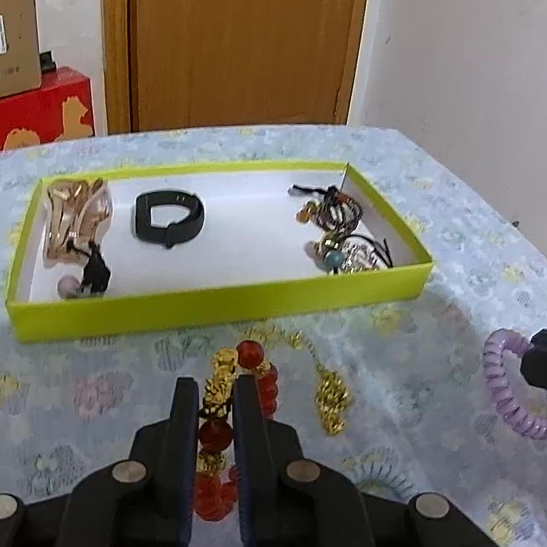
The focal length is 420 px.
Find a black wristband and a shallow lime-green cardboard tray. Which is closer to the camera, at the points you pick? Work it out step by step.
Black wristband: at (183, 230), depth ≈ 30.7 cm
Shallow lime-green cardboard tray: at (88, 317), depth ≈ 23.1 cm
Compare the depths: 23.1 < 30.7
Closer: shallow lime-green cardboard tray
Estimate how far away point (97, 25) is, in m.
0.84
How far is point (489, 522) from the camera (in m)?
0.16
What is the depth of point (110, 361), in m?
0.23
